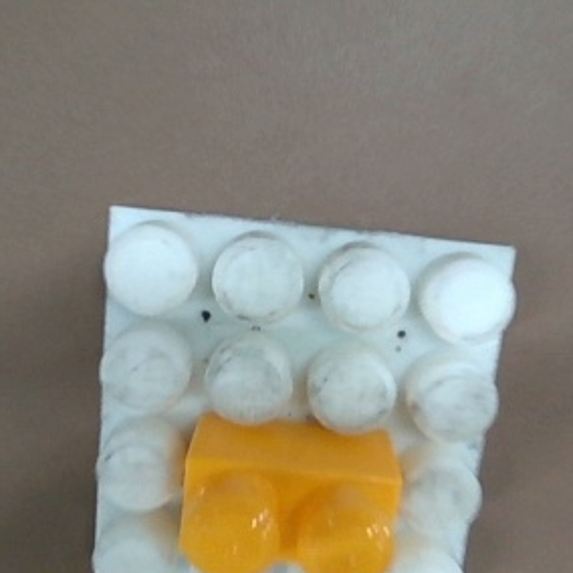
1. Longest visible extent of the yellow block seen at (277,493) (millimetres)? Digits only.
57
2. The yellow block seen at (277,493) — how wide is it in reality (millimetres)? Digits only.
39
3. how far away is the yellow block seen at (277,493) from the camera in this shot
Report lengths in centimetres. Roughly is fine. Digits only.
21
